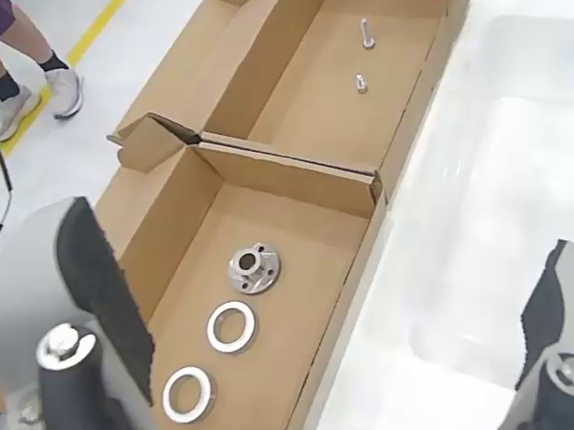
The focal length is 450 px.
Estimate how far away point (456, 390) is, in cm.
36.9
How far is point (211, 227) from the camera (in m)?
0.513
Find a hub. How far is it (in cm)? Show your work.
Location: (252, 267)
Edges: (230, 282), (279, 257)
Size in pixels = √((279 − 230)² + (282 − 257)²) = 55 px
Actual size ≈ 5.6 cm
Depth = focal length × actual size / size in pixels = 450 × 5.6 / 55 = 45.8 cm
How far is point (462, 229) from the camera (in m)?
0.429
